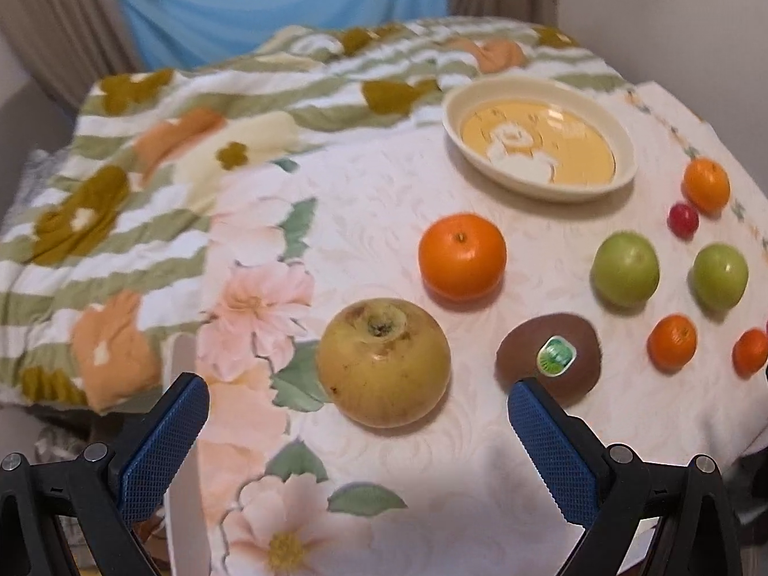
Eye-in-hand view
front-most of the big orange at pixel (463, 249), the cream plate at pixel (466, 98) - the big orange
